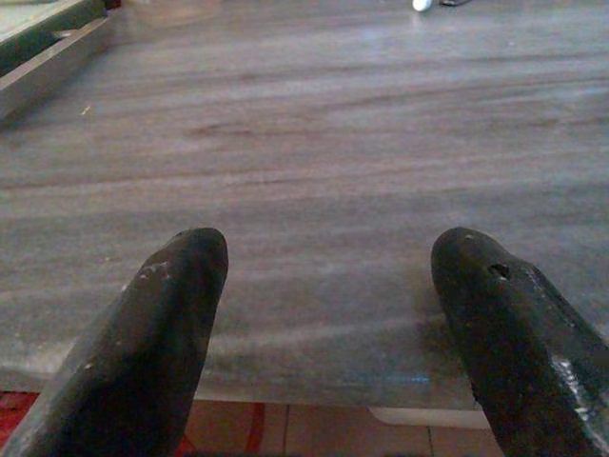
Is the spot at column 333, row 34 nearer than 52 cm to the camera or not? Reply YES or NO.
YES
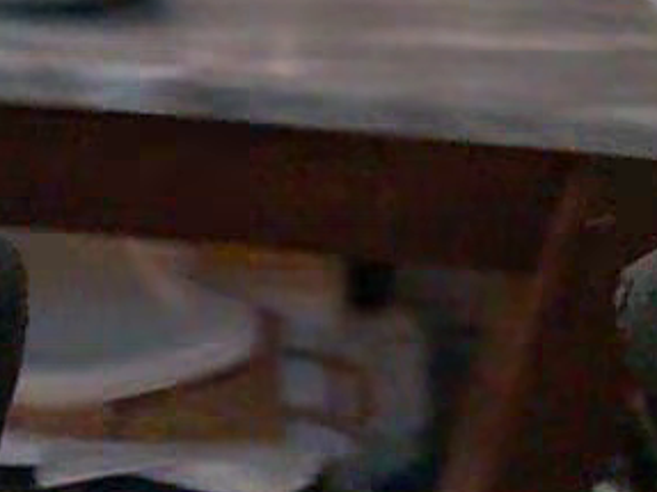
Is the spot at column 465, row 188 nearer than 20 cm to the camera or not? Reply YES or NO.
NO
